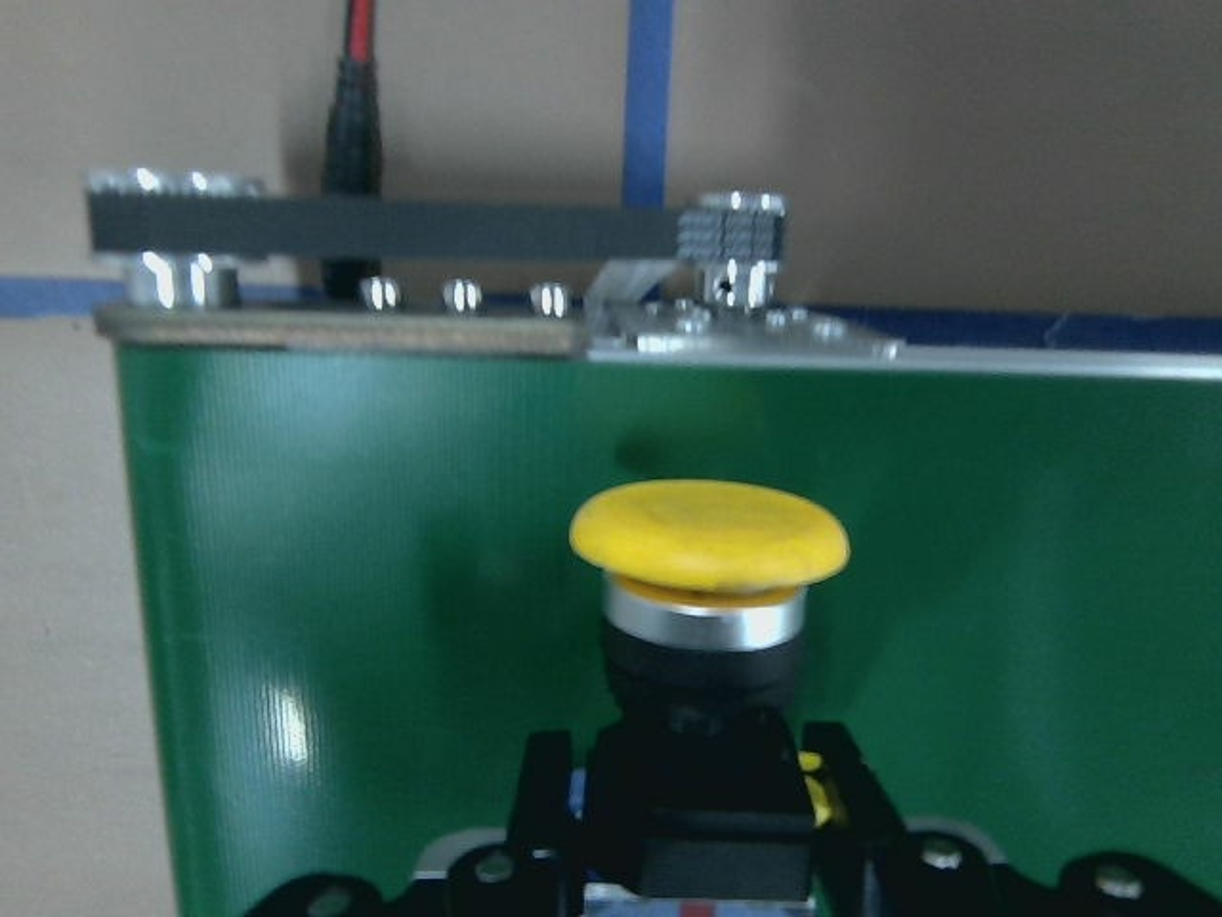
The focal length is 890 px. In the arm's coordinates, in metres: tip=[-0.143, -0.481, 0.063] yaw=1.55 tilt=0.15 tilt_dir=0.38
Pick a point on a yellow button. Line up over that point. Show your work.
Yellow button: at (701, 535)
Spot straight below the gripper: (678, 750)
Offset right in the picture ~ 0.001 m
Offset up in the picture ~ 0.051 m
Picture right, in the arm's axes = (cos(yaw), sin(yaw)) = (cos(1.55), sin(1.55)) = (0.021, 1.000)
Picture up, in the arm's axes = (-sin(yaw), cos(yaw)) = (-1.000, 0.021)
Move = offset right * picture right + offset up * picture up = 0.001 * (0.021, 1.000) + 0.051 * (-1.000, 0.021) = (-0.051, 0.002) m
Goal = tip + move = (-0.143, -0.481) + (-0.051, 0.002) = (-0.194, -0.479) m
Distance to move = sqrt((-0.051)**2 + 0.002**2) = 0.051 m
Lined up before moving (within 0.02 m)? 0.051 >= 0.02, so no
